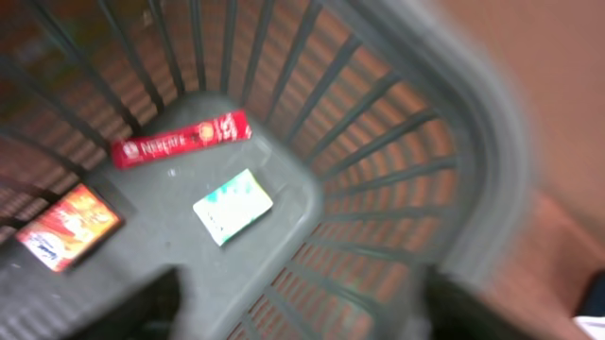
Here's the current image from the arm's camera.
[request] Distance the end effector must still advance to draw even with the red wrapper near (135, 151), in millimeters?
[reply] approximately 242 mm
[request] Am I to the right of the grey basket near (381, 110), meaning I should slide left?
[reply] no
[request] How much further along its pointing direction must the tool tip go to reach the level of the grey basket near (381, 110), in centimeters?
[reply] approximately 15.8 cm
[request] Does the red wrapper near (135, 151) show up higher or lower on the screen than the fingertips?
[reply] higher
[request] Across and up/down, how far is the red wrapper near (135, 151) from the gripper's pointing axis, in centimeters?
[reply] left: 18.5 cm; down: 5.8 cm
